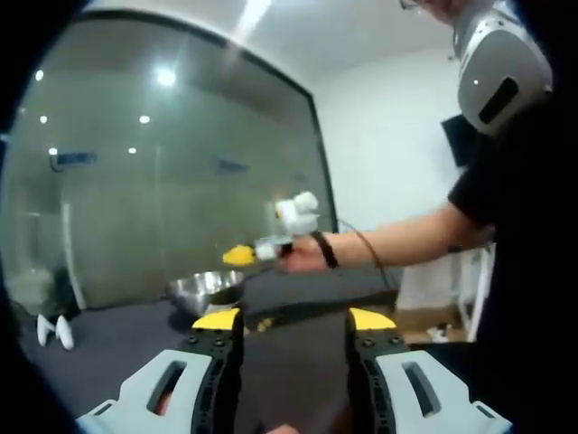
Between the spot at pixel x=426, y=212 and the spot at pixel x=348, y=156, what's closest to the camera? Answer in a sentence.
The spot at pixel x=426, y=212 is closer to the camera.

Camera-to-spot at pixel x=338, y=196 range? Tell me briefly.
1.74 m, roughly.

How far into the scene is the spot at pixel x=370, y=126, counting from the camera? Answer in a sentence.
Its depth is about 1.46 m.

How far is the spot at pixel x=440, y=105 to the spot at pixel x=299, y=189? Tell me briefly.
Estimated: 1.45 m.

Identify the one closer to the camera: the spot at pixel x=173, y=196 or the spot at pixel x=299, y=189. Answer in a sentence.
That's the spot at pixel x=173, y=196.

